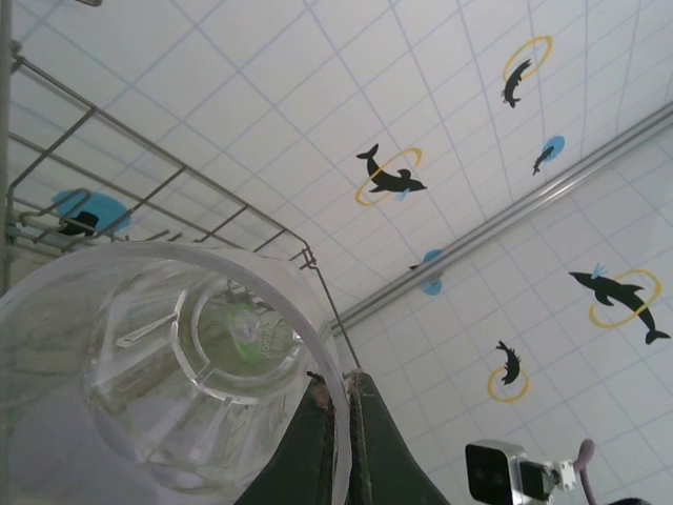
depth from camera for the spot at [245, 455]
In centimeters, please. Its depth is about 16.0 centimeters.
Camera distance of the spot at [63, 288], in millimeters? Approximately 107 millimeters.
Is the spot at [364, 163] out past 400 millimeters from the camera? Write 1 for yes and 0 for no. 1
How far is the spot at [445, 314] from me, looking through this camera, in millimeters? 910 millimeters, roughly.
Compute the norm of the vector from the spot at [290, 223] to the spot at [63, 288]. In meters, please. Around 0.552 meters, point to point.
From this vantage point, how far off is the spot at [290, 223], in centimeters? Close to 65.7 centimeters.
